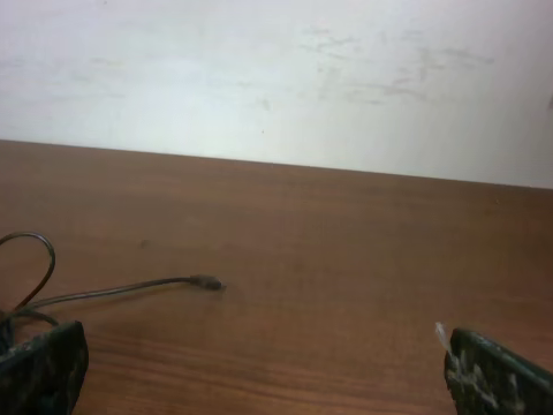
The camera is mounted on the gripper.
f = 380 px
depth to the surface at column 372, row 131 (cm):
59.2
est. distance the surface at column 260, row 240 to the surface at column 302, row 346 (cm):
15.4
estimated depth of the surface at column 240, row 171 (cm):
60.2
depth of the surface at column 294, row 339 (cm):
31.3
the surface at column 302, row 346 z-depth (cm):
30.7
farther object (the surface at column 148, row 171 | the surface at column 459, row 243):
surface at column 148, row 171
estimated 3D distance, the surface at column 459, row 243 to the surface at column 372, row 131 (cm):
22.6
